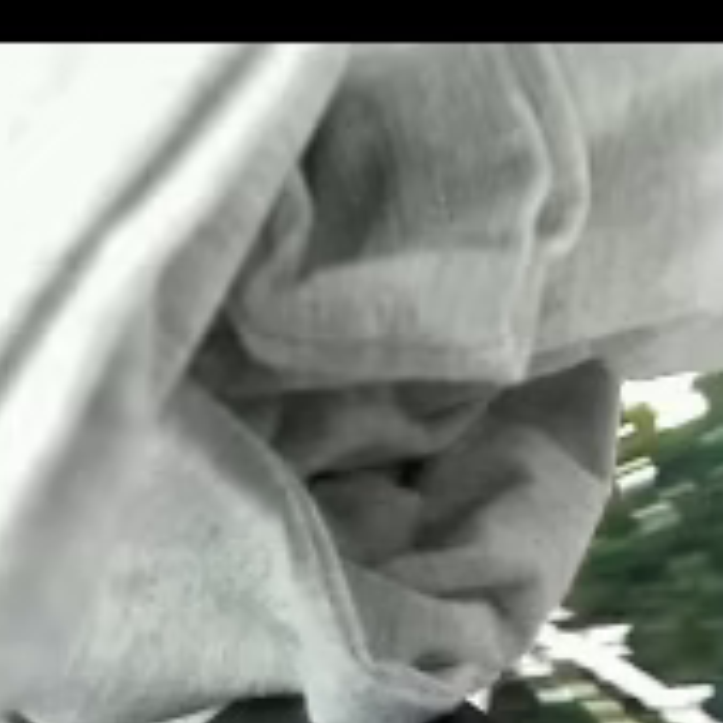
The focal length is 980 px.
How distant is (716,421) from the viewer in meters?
0.23

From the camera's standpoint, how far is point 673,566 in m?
0.23

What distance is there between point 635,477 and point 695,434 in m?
0.02

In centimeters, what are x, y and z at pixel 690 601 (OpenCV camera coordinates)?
(7.7, 5.6, 23.2)

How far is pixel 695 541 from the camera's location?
0.757 feet

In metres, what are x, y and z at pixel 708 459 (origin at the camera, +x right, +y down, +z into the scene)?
(0.079, 0.023, 0.229)

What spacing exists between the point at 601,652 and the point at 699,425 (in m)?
0.06

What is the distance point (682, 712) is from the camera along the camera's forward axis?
234 mm

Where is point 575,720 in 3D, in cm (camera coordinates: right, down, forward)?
(5.4, 9.0, 24.3)

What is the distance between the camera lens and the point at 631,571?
23.6 centimetres

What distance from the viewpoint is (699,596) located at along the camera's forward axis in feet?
0.76

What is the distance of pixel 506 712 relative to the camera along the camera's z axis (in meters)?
0.25

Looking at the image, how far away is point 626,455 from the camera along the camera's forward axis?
0.23 meters

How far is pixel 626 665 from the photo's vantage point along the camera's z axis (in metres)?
0.24
